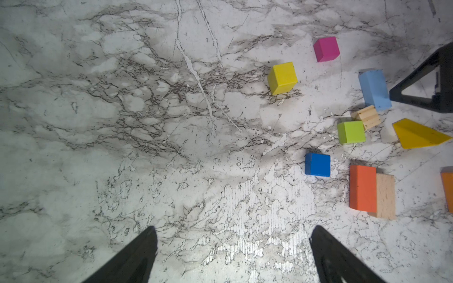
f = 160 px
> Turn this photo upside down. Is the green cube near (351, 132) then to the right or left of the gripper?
left
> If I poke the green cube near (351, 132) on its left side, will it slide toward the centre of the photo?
no
